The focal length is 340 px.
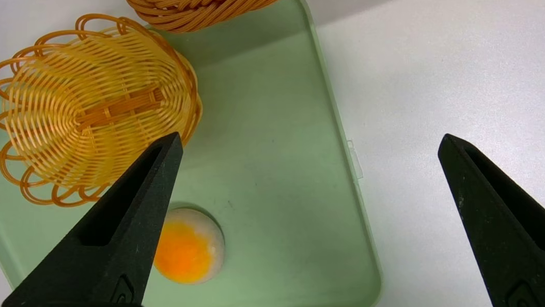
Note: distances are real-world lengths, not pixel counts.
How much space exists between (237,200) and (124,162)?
3.73 inches

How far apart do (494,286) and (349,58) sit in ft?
0.61

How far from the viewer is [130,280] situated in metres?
0.08

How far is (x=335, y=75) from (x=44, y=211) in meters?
0.32

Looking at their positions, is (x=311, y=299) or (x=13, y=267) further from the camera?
(x=13, y=267)

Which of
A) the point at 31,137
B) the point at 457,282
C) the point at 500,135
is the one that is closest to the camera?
the point at 500,135

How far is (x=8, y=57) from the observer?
1.016 feet

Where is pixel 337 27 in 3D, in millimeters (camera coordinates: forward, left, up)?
(238, -46, 90)

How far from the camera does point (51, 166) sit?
0.28 meters

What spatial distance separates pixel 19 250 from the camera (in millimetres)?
362

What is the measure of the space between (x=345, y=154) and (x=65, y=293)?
0.706ft

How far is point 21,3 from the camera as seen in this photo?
0.29 meters

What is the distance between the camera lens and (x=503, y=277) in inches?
3.08

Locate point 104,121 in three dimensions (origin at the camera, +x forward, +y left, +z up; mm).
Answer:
(279, 138, 26)

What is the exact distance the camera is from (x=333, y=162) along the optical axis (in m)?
0.26

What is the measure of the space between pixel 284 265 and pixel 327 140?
11.6 centimetres

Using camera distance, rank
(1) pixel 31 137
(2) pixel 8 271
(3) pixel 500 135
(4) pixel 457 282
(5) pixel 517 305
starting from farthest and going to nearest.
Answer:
(2) pixel 8 271, (1) pixel 31 137, (4) pixel 457 282, (3) pixel 500 135, (5) pixel 517 305

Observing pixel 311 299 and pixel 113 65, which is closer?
pixel 113 65

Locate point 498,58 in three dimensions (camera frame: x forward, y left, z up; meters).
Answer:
(0.218, -0.150, 0.063)

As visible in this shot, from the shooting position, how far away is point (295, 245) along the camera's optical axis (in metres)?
0.28

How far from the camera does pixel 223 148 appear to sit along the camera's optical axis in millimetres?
277

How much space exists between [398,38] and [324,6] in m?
0.06

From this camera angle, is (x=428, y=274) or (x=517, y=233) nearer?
(x=517, y=233)
